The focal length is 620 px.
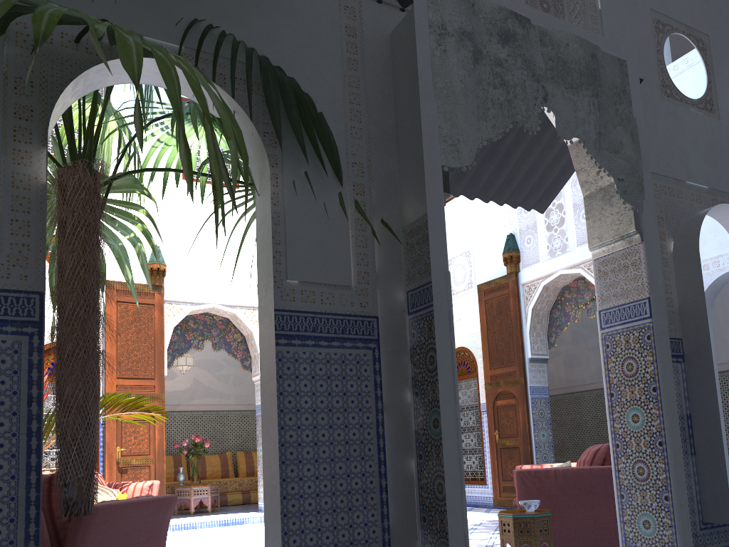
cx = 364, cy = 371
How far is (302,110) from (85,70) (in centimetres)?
71

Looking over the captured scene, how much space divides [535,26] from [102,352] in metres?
2.16

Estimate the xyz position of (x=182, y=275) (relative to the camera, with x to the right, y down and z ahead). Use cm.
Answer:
(-195, -104, 670)

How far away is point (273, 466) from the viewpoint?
1.96 metres

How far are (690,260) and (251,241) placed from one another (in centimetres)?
502

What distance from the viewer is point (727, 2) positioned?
3.92 m

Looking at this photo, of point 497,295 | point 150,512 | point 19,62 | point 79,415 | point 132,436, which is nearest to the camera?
point 19,62

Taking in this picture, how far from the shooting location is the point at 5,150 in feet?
5.92

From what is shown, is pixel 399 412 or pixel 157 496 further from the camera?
pixel 157 496

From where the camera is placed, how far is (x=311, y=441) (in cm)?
214

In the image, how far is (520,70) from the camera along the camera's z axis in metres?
2.48

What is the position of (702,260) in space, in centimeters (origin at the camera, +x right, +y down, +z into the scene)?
(266, -88, 491)

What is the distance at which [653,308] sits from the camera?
2.70m

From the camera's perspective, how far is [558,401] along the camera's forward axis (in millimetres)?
9203

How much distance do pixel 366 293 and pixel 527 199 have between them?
75.4 inches

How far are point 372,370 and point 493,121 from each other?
3.49ft

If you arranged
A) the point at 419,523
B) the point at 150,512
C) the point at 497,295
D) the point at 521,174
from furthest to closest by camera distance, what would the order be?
the point at 497,295
the point at 521,174
the point at 150,512
the point at 419,523

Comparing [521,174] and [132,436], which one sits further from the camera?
[132,436]

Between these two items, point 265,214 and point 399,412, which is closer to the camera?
point 265,214

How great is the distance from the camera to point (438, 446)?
2.22 metres

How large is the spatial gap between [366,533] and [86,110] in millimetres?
2768

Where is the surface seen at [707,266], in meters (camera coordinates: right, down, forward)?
(2.67, -0.83, 4.87)

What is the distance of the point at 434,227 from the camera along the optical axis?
85.4 inches
